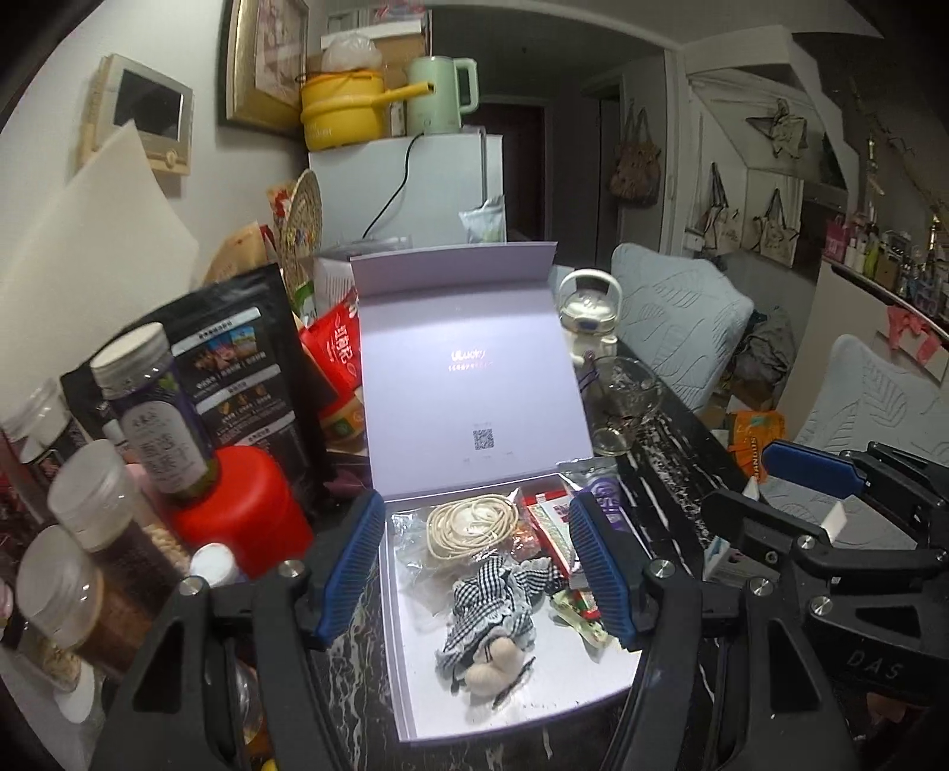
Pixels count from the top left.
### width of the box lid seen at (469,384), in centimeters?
21.9cm

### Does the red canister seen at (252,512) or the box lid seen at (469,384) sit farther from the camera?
the box lid

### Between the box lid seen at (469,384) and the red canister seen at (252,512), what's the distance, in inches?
9.3in

